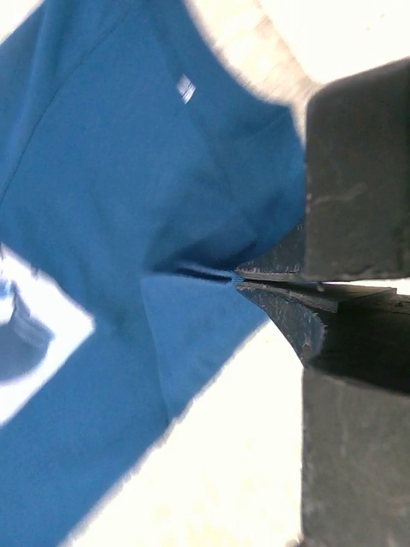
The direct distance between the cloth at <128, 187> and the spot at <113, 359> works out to 5.8 inches.
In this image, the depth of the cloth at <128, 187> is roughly 10.7 inches.
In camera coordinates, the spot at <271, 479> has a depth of 13.3 inches.
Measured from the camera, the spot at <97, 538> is 12.6 inches away.
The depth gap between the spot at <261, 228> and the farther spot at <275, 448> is 1.8 inches.
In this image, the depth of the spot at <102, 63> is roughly 10.1 inches.
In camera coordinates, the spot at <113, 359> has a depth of 11.4 inches.
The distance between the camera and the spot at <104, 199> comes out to 10.7 inches.
